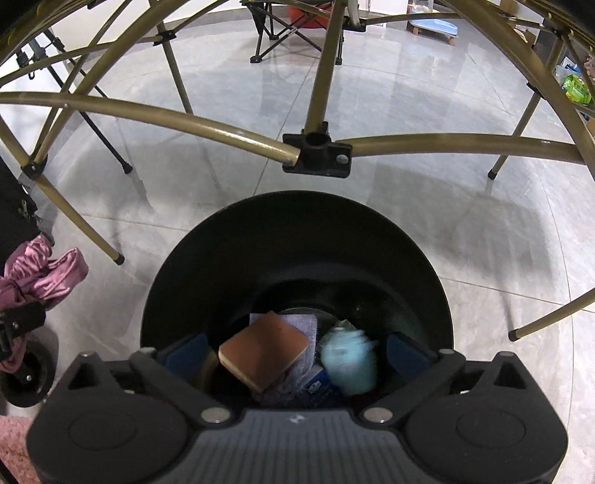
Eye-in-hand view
**Question:** am i right that pixel (369, 165) is further from camera than pixel (481, 146)
**Answer:** yes

**Question:** am i right that pixel (269, 108) is further from camera than pixel (140, 67)
**Answer:** no

**Question:** am i right that pixel (144, 109) is further from camera than pixel (282, 374)
**Answer:** no

**Question:** Does pixel (277, 76) fall at a range of less than 320 mm from the camera?
**Answer:** no

**Question:** Estimate the real-world distance between pixel (269, 108) and pixel (140, 67).
**Answer:** 984 mm

